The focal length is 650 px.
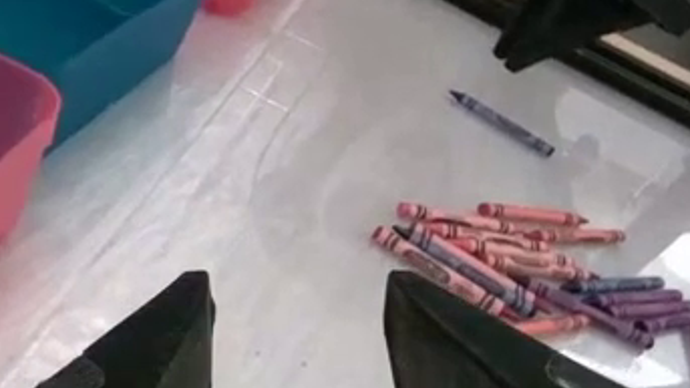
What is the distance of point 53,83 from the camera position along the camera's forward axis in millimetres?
258

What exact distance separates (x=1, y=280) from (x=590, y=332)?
318 millimetres

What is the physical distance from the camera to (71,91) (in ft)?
0.924

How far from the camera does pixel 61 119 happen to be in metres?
0.294

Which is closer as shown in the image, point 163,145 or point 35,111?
point 35,111

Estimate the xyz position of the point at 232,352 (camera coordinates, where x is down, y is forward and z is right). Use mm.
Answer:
(69, 279, -49)

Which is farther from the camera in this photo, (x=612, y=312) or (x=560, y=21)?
(x=560, y=21)

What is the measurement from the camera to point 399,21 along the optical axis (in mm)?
619

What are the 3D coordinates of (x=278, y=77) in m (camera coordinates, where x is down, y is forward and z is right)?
(-0.083, 0.462, -0.048)

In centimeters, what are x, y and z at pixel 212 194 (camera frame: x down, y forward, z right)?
(0.0, 34.6, -7.2)

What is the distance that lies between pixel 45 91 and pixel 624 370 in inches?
13.26

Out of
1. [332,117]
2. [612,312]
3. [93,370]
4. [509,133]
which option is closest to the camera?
[93,370]

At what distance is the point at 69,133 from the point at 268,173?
4.60 inches

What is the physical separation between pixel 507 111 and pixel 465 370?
519 mm

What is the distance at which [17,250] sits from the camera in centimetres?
26.4

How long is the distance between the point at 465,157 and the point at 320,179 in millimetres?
137

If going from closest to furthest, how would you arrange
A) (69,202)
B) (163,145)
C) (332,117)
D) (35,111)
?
(35,111), (69,202), (163,145), (332,117)

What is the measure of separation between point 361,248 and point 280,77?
0.515ft

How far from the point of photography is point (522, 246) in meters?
0.417

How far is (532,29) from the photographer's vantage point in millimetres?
505

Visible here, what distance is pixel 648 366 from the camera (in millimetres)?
401

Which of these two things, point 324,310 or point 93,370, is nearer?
point 93,370

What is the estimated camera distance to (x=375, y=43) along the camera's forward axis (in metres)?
0.567
